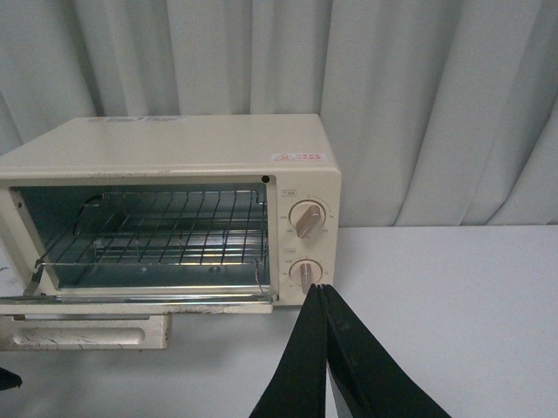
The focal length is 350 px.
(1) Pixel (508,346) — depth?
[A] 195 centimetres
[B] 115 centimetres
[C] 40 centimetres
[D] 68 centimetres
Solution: C
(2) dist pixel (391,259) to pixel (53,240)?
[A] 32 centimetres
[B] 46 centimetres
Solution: B
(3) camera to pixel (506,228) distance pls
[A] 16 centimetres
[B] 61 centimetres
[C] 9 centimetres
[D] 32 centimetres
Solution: B
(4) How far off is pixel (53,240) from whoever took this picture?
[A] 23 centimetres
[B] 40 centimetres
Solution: B
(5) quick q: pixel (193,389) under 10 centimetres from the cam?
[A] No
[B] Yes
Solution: A
